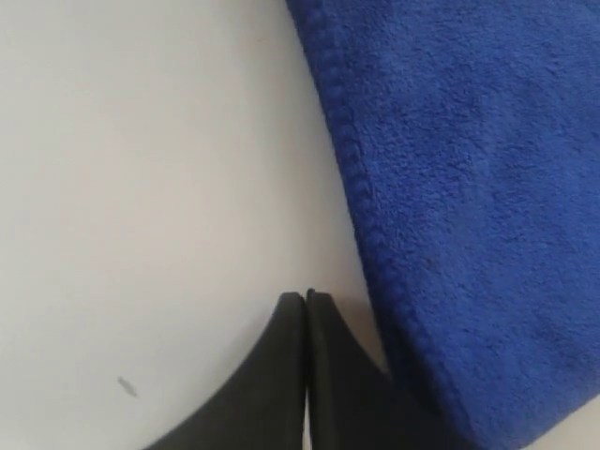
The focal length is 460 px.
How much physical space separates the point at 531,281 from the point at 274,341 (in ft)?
0.296

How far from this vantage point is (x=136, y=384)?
0.423ft

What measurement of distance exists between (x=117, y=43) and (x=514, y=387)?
0.490 ft

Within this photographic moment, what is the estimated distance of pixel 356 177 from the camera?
0.413 feet

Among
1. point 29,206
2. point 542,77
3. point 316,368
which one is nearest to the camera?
point 316,368

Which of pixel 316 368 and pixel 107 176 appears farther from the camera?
pixel 107 176

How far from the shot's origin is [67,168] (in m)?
0.125

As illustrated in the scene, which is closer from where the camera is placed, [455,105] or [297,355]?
[297,355]

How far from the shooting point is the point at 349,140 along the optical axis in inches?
4.94

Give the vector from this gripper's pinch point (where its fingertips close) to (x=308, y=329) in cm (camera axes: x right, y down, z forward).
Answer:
(0.1, -0.6, -2.4)

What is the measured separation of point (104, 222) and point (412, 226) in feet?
0.278

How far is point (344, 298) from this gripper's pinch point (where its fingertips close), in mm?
33

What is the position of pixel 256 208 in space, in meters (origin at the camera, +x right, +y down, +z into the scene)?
(-0.013, 0.001, 0.142)

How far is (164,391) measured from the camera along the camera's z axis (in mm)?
131

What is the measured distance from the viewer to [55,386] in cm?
12.2

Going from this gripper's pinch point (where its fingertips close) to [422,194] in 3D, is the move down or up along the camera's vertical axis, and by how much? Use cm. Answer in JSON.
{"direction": "up", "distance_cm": 3.5}

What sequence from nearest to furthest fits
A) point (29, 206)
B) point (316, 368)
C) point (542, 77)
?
point (316, 368) < point (29, 206) < point (542, 77)

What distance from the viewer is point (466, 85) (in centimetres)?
13.7

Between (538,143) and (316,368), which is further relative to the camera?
(538,143)

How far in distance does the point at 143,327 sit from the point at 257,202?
0.048m

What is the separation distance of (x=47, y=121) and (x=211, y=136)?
43 mm

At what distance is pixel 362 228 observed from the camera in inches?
5.00

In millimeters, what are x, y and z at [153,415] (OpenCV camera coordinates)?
(-40, 59, 130)

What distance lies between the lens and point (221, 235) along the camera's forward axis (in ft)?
0.454

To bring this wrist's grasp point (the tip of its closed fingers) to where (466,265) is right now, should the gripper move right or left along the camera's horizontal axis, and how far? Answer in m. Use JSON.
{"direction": "right", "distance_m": 0.047}

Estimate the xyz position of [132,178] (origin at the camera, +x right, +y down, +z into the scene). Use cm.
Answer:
(-4.7, -0.7, 13.1)

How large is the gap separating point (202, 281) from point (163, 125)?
0.154 ft
